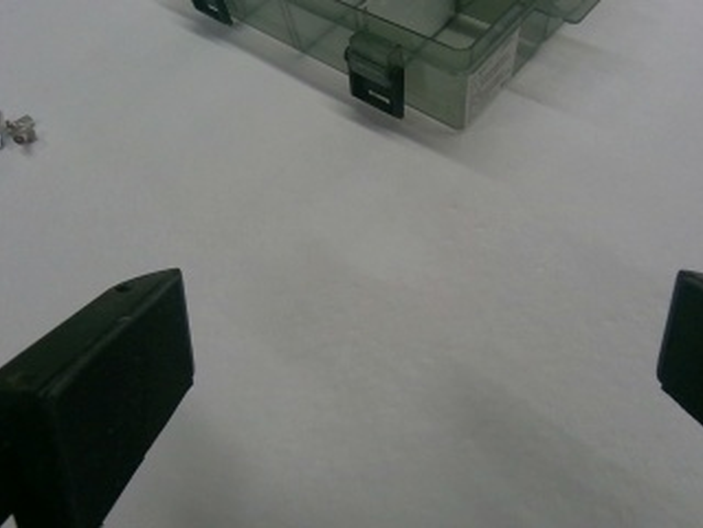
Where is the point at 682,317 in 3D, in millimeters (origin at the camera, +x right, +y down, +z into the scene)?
(59, 10, 82)

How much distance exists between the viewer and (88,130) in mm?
239

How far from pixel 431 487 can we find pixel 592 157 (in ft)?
0.45

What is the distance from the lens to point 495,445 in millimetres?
143

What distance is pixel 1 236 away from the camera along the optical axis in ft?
0.71

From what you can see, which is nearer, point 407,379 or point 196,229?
point 407,379

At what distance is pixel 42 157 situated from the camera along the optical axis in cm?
23.6

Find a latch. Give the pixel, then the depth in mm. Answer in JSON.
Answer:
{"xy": [378, 84], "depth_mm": 193}

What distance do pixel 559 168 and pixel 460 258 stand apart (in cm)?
5.6

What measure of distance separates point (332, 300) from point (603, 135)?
0.13 metres

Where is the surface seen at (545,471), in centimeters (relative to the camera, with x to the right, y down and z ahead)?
(5.7, 6.1, 13.7)

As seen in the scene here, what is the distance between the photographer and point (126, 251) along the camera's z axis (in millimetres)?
200

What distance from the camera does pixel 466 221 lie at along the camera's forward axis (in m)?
0.18

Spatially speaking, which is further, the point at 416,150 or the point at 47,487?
the point at 416,150

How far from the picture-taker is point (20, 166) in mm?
235

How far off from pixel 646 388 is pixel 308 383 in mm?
107

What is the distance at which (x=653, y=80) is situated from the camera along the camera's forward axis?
0.642 ft

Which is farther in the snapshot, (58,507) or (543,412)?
(543,412)
